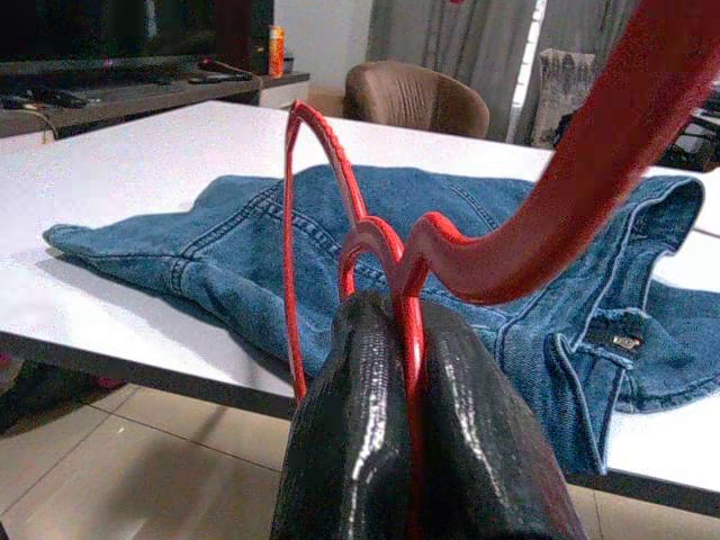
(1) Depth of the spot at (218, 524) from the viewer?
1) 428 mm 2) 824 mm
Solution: 2) 824 mm
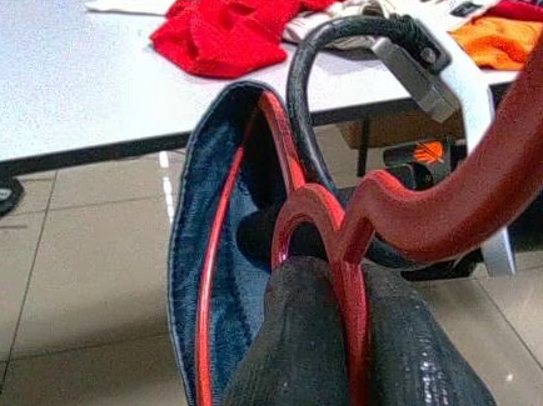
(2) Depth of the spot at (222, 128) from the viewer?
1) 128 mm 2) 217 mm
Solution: 2) 217 mm
